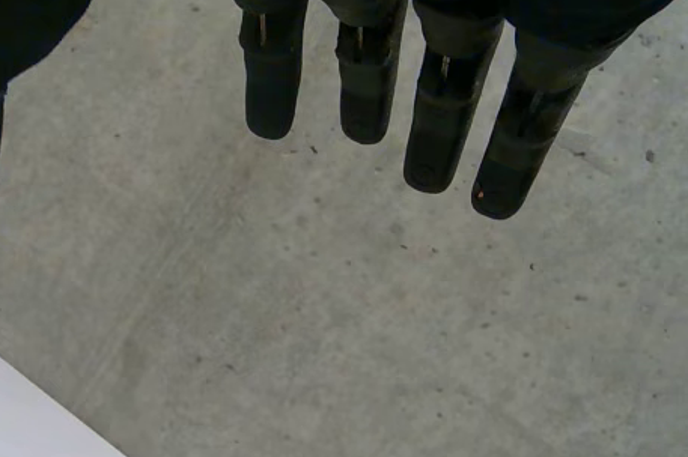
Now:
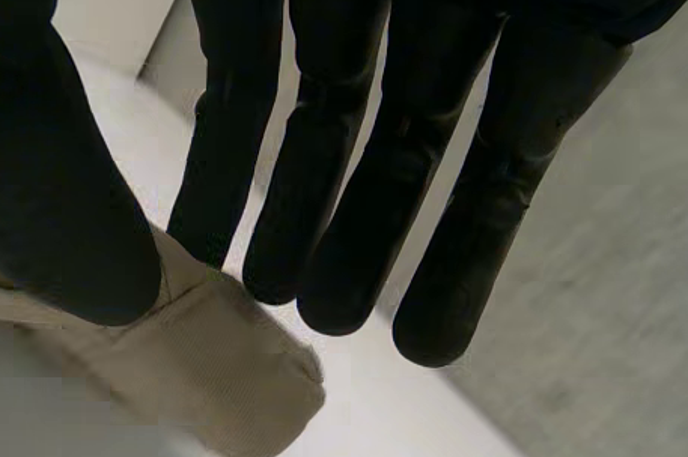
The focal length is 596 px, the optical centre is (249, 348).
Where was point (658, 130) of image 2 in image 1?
[272, 233]
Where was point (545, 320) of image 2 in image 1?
[216, 401]
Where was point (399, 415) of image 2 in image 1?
out of view
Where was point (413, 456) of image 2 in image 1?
out of view
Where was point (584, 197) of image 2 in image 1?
[228, 291]
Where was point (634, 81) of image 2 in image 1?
[249, 194]
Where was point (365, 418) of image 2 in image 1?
out of view
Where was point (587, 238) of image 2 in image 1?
[236, 326]
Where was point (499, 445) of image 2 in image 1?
out of view
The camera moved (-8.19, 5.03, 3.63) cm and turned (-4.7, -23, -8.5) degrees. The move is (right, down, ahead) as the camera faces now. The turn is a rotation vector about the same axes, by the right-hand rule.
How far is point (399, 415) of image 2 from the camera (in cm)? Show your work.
Match in image 1: out of view, so can't triangulate
Depth by eye ≈ 54.0 cm
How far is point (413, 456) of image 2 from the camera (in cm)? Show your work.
Match in image 1: out of view, so can't triangulate
Depth by eye ≈ 49.5 cm
